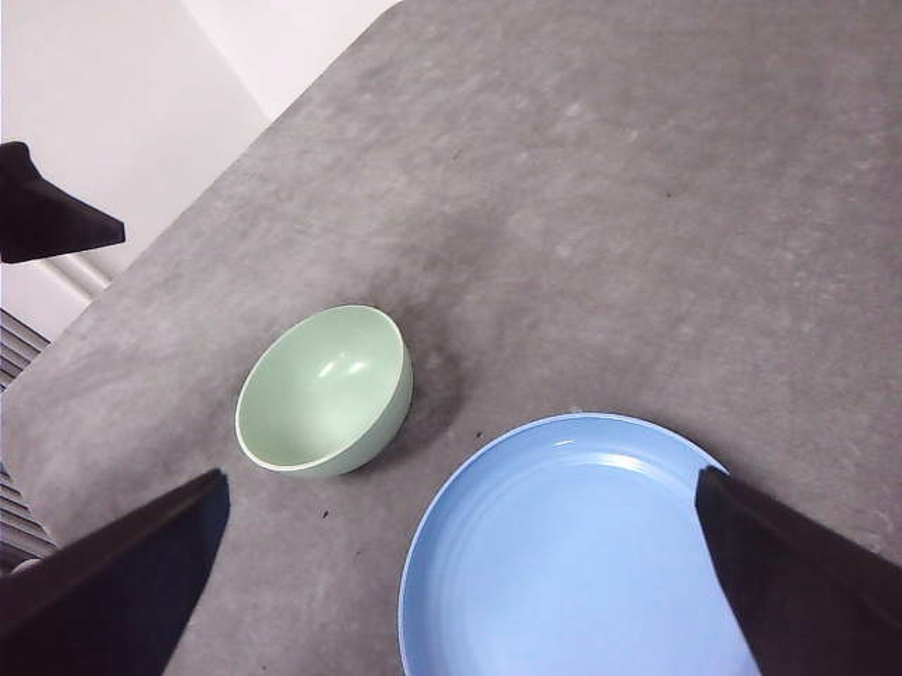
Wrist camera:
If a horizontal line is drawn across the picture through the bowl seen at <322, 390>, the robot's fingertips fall below it.
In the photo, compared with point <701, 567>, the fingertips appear higher.
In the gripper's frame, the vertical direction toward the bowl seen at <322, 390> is down.
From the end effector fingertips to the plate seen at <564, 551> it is 0.263 m.
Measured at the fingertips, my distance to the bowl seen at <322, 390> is 0.418 m.
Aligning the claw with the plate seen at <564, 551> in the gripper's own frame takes 0.058 m to the right and 0.174 m down.
